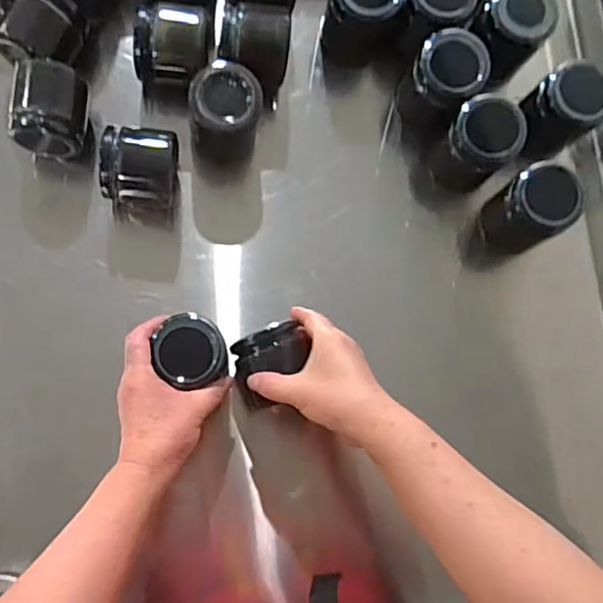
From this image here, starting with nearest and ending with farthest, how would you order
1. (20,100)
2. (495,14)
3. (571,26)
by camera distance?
(20,100) < (495,14) < (571,26)

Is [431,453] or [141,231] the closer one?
[431,453]

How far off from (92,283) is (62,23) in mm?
233

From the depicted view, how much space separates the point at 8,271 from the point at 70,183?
105 mm

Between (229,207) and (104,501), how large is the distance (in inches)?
12.20

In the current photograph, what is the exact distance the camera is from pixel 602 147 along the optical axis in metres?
0.64

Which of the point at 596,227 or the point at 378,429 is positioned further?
the point at 596,227

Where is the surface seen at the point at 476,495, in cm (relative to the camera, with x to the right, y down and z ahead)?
(11.4, 13.0, 38.6)

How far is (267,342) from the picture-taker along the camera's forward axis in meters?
0.51

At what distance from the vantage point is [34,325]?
534mm

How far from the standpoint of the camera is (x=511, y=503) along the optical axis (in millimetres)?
383

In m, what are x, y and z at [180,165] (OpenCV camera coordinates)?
(-0.119, -0.130, 0.569)

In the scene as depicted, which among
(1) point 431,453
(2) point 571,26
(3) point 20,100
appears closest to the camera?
(1) point 431,453

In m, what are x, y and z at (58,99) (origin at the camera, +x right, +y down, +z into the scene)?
(-0.222, -0.182, 0.527)

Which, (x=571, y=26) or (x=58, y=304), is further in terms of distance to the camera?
(x=571, y=26)

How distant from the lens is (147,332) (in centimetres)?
47.9

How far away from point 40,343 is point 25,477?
0.13m

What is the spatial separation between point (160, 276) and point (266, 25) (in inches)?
9.54

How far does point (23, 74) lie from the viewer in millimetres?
514

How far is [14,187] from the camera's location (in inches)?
21.48

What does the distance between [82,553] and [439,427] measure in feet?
1.20

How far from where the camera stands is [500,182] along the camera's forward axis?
61.9 cm

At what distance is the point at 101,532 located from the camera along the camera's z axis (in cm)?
37.9
